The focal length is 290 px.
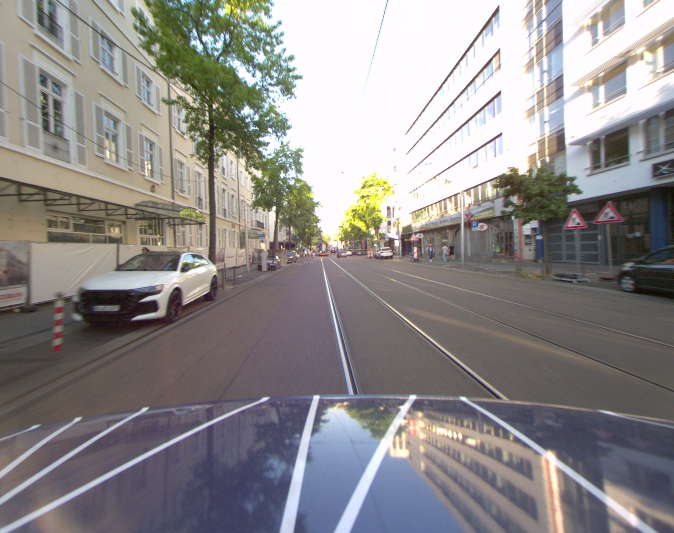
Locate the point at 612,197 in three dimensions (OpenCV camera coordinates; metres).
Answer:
(13.61, -3.45, 15.11)

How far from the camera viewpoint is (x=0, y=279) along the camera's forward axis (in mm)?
6805

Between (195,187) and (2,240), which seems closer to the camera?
(2,240)

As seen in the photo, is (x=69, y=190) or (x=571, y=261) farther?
(x=571, y=261)

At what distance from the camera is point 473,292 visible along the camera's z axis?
10262mm

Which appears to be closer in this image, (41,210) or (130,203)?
(41,210)

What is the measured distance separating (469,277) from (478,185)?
43.5ft

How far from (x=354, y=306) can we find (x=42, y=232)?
10.4 metres

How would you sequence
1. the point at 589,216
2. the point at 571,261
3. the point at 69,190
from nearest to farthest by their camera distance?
the point at 69,190 → the point at 571,261 → the point at 589,216

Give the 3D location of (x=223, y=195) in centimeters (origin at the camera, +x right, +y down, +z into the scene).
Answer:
(-1096, -673, 2617)

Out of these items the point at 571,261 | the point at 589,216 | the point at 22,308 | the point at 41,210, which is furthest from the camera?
the point at 589,216

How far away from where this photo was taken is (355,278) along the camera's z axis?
641 inches

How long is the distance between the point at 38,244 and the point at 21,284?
1837mm

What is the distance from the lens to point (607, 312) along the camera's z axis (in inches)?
286

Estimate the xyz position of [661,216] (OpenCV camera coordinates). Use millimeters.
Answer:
(13790, -2181, 13202)

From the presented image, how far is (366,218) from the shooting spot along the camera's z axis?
4928 centimetres

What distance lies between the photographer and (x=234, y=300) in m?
10.3

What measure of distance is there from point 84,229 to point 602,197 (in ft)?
92.2

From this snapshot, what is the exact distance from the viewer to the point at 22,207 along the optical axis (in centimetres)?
797

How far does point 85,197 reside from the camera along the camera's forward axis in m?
10.3

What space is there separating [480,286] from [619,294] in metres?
3.85

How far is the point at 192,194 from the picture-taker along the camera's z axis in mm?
19731

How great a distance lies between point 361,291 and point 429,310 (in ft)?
12.4
